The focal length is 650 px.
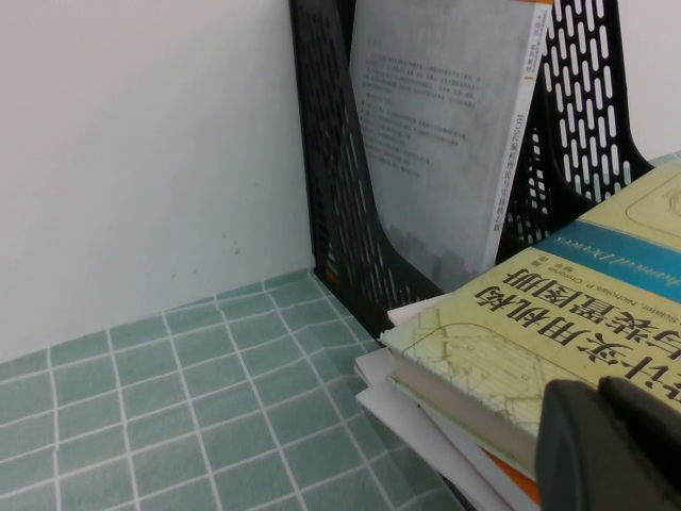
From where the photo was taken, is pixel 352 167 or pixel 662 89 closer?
pixel 352 167

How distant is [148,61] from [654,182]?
370 mm

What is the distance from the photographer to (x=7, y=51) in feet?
1.50

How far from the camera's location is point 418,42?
454mm

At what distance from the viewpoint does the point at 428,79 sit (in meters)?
0.45

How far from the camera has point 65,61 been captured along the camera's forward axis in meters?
0.48

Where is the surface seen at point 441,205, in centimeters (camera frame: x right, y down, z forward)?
(7.1, -4.1, 46.8)

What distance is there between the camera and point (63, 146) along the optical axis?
0.51 m

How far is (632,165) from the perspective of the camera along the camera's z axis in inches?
20.79

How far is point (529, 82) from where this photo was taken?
15.49 inches

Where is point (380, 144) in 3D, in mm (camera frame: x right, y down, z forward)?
(30, -95, 521)

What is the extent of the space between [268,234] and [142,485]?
26.9cm

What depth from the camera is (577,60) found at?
0.55m

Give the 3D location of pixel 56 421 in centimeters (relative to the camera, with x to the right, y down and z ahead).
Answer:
(-22.4, 12.4, 51.3)

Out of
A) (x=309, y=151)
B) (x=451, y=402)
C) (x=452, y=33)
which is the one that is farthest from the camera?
(x=309, y=151)

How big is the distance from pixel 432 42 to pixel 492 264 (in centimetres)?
15.7

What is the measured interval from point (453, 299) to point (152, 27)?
0.33 m

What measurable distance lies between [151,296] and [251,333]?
0.10 m

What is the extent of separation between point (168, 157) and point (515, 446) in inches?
15.55

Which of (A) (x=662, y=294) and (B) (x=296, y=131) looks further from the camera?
(B) (x=296, y=131)

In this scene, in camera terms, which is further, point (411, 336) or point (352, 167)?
point (352, 167)

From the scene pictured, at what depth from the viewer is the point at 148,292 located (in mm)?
608

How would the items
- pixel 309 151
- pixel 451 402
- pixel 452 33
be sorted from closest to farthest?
pixel 451 402 → pixel 452 33 → pixel 309 151
